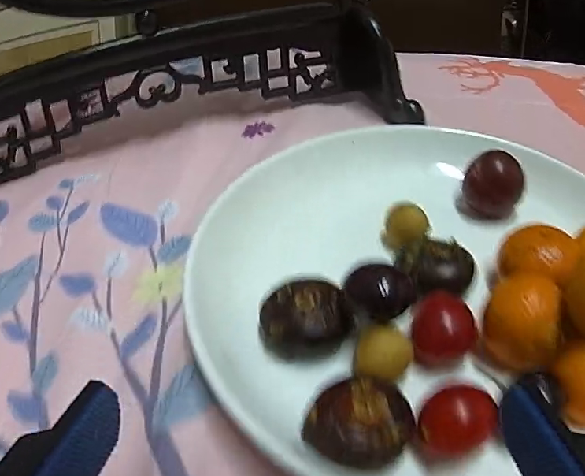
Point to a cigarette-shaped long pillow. The camera can't see the cigarette-shaped long pillow from here.
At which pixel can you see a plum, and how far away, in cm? (494, 183), 26.3 cm
